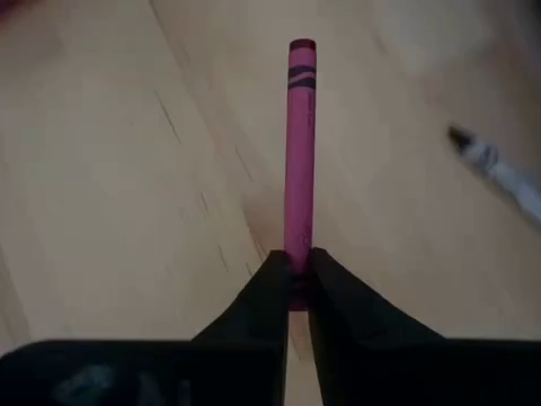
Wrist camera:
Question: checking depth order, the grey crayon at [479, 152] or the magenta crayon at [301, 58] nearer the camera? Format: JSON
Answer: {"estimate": "magenta crayon"}

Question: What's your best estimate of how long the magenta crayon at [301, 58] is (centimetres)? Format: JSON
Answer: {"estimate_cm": 6.8}

